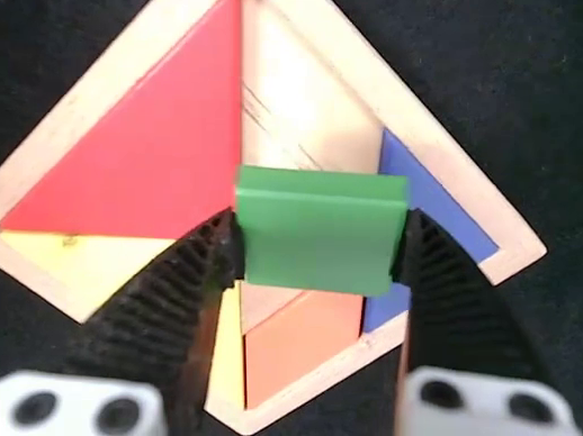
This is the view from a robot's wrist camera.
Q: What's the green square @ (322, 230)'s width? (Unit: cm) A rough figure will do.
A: 4
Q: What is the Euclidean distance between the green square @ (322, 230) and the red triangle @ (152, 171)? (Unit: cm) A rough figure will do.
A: 5
